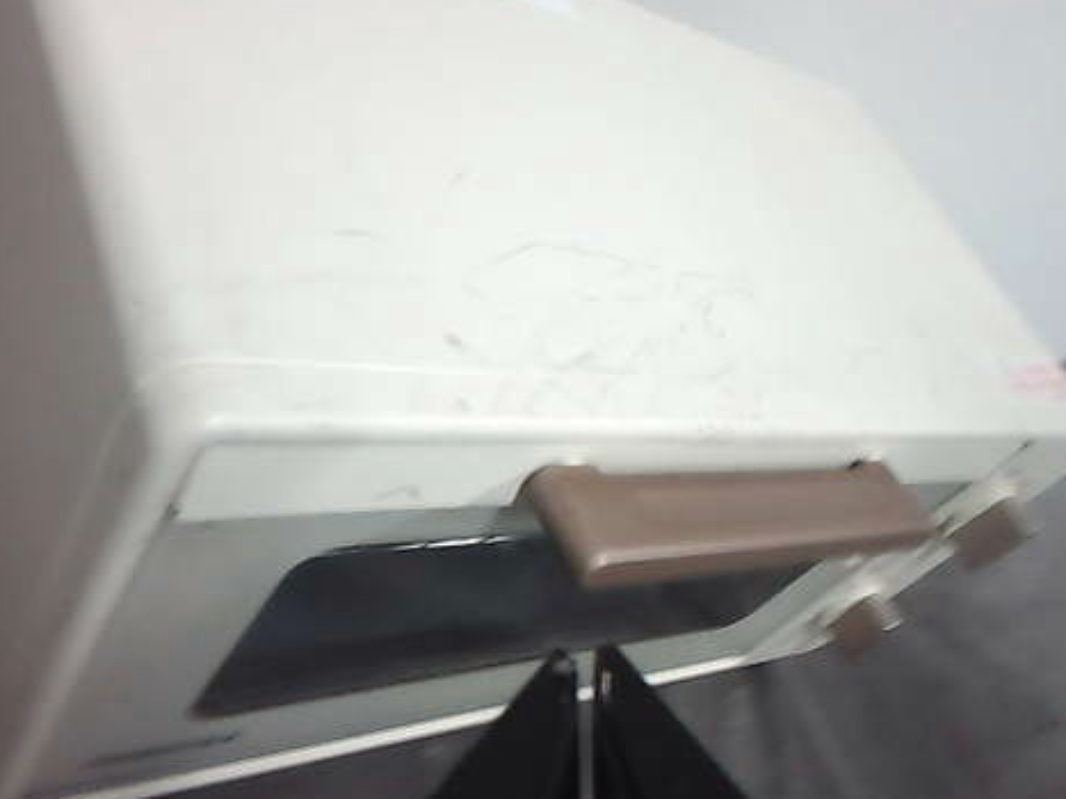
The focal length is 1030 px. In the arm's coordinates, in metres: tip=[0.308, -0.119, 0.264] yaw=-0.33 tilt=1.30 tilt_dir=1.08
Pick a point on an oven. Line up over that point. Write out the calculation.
Oven: at (432, 227)
Where the gripper would land: (471, 774)
Offset right in the picture ≈ -0.028 m
Offset up in the picture ≈ 0.122 m
Picture right, in the arm's axes = (cos(yaw), sin(yaw)) = (cos(-0.33), sin(-0.33)) = (0.946, -0.324)
Picture up, in the arm's axes = (-sin(yaw), cos(yaw)) = (0.324, 0.946)
Move = offset right * picture right + offset up * picture up = -0.028 * (0.946, -0.324) + 0.122 * (0.324, 0.946) = (0.013, 0.124) m
Target = tip + move = (0.308, -0.119) + (0.013, 0.124) = (0.321, 0.005) m
Distance to move = sqrt(0.013^2 + 0.124^2) = 0.125 m
Lined up already (within 0.02 m)? 0.125 >= 0.02, so no
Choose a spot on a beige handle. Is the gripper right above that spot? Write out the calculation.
Beige handle: at (722, 521)
Where the gripper would land: (471, 774)
Offset right in the picture ≈ 0.061 m
Offset up in the picture ≈ 0.092 m
Picture right, in the arm's axes = (cos(yaw), sin(yaw)) = (cos(-0.33), sin(-0.33)) = (0.946, -0.324)
Picture up, in the arm's axes = (-sin(yaw), cos(yaw)) = (0.324, 0.946)
Move = offset right * picture right + offset up * picture up = 0.061 * (0.946, -0.324) + 0.092 * (0.324, 0.946) = (0.088, 0.067) m
Target = tip + move = (0.308, -0.119) + (0.088, 0.067) = (0.396, -0.052) m
Distance to move = sqrt(0.088^2 + 0.067^2) = 0.111 m
Lined up (within 0.02 m)? 0.111 >= 0.02, so no
